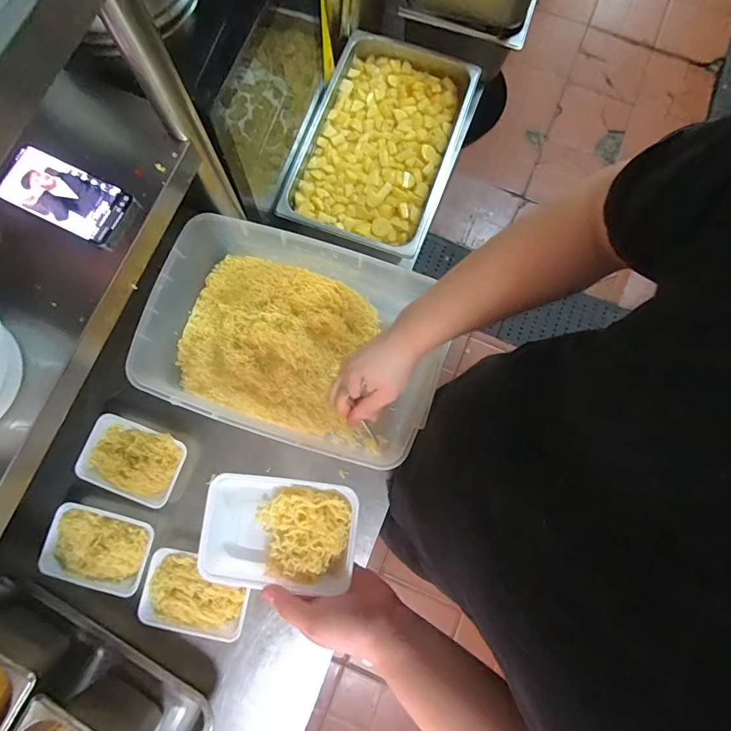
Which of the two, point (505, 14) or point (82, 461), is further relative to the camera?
point (505, 14)

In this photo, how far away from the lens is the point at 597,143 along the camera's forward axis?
179.4 cm

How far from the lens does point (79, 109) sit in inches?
22.82

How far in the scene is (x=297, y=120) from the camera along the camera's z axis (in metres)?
0.972

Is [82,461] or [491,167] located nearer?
[82,461]

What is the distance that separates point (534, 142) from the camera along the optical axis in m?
1.757

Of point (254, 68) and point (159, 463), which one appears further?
point (254, 68)

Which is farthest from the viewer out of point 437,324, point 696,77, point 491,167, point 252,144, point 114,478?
point 696,77

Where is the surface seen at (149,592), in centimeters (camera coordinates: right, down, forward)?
(-34.6, 36.2, 64.7)

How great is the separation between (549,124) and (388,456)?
1755 mm

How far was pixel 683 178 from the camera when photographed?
289 millimetres

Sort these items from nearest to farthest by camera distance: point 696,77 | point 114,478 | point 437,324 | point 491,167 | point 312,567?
point 312,567, point 437,324, point 114,478, point 491,167, point 696,77

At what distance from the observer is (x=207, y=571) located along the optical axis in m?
0.447

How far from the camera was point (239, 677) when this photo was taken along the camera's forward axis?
652mm

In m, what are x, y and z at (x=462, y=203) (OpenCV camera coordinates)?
(0.385, -0.650, 1.658)

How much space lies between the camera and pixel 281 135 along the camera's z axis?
0.963 m

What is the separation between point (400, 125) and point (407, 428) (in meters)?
0.742

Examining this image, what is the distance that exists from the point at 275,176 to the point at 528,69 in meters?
1.476

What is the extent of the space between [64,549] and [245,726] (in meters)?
0.403

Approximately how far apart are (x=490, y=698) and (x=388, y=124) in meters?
1.075

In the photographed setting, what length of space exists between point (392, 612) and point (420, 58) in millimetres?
1158

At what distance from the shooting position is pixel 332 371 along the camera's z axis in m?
0.692

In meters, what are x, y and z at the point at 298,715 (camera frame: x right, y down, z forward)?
(-0.111, 0.571, 0.672)
